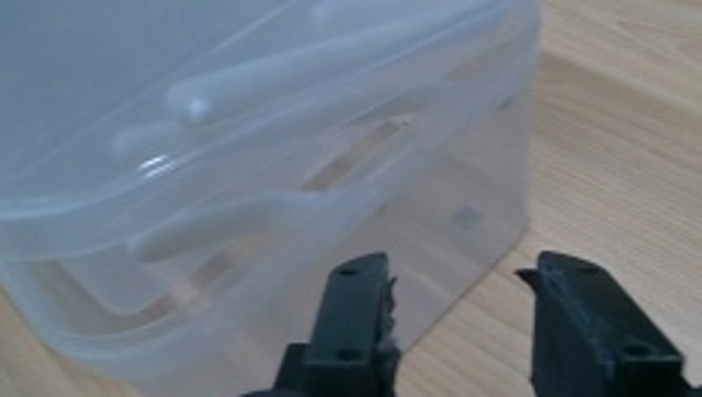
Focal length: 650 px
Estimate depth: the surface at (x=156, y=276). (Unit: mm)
161 mm
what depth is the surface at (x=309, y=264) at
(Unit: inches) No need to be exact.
7 in
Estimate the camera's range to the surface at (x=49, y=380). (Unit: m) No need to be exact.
0.29 m
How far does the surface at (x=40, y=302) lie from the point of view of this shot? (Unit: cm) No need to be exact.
16 cm
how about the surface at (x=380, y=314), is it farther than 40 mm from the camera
Yes
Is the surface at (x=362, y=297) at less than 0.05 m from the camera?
No
